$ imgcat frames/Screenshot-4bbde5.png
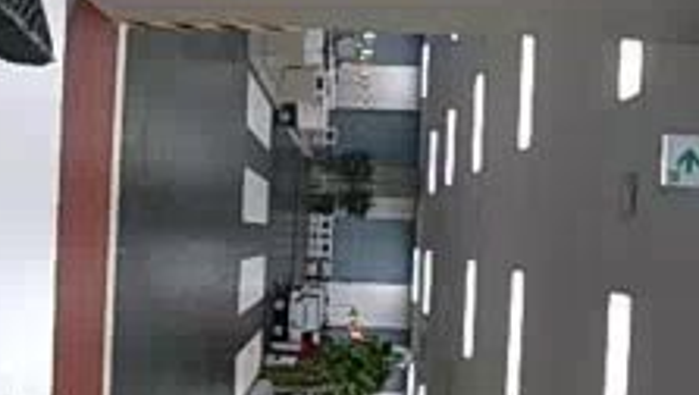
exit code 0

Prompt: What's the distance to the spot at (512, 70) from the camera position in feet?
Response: 24.4 ft.

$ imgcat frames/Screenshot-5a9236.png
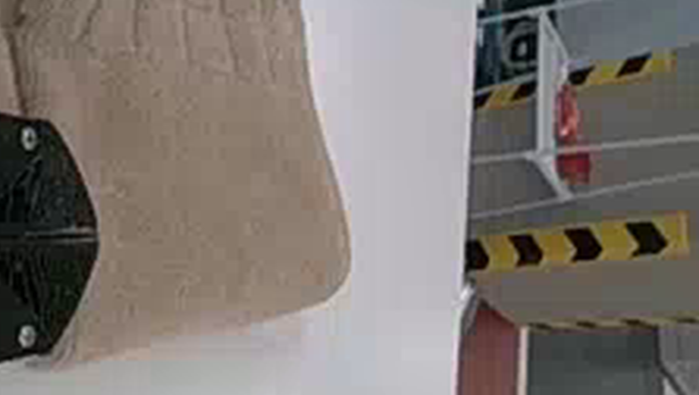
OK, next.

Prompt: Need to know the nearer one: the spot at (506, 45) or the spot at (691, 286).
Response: The spot at (691, 286).

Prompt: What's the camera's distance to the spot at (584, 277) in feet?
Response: 7.7 ft.

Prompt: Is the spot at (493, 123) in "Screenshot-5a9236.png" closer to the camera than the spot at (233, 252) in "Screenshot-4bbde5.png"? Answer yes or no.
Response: Yes.

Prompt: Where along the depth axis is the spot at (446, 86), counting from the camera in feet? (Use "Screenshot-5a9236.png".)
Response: 2.1 ft.

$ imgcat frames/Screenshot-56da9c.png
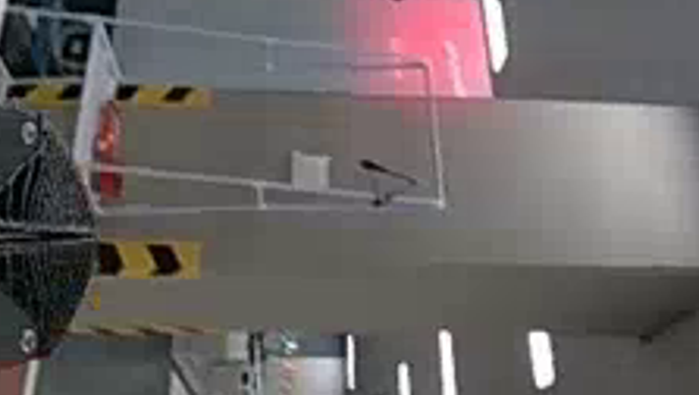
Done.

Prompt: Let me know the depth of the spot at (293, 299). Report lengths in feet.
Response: 8.2 ft.

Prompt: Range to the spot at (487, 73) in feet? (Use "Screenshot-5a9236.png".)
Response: 8.9 ft.

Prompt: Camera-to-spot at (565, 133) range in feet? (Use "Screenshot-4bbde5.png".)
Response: 17.5 ft.

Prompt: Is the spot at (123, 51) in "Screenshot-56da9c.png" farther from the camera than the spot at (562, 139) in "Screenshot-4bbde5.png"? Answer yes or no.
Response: No.

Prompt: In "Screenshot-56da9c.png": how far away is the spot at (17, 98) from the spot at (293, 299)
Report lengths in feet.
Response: 4.0 ft.

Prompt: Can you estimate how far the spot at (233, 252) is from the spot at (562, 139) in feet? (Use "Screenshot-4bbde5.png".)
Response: 9.7 ft.

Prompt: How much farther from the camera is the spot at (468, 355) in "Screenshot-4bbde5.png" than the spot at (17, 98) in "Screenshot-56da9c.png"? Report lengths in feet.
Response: 20.2 ft.

